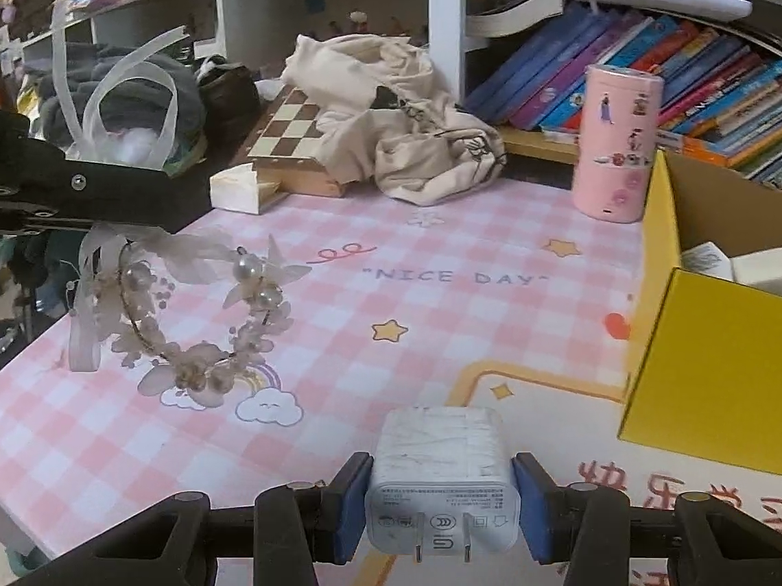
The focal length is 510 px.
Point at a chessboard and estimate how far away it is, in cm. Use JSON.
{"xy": [292, 139], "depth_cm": 55.6}
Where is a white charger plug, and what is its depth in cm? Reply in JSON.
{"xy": [435, 447], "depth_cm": 13.0}
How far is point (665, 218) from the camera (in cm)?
28.0
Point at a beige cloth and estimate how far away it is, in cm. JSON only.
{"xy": [387, 113], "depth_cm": 52.5}
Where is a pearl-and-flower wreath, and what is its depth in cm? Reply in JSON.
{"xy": [195, 325], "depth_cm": 37.7}
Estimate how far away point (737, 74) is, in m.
0.495
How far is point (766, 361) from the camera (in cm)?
22.3
